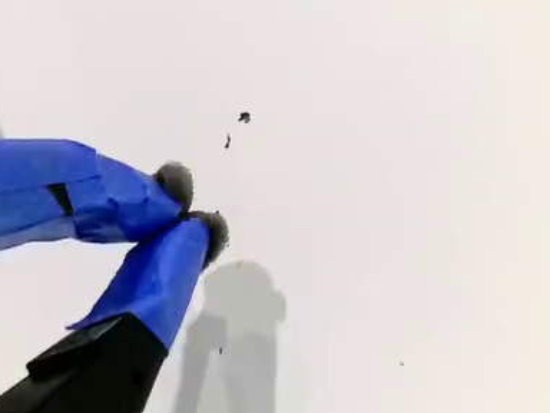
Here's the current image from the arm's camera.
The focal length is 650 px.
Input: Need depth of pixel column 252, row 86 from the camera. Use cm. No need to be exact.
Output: 18
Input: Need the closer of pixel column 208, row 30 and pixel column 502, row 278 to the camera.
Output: pixel column 502, row 278
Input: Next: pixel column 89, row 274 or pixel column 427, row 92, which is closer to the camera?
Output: pixel column 427, row 92
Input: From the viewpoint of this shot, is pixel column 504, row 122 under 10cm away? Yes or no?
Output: no
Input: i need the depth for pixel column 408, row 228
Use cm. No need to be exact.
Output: 15
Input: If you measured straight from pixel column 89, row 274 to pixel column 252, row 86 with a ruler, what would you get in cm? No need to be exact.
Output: 7
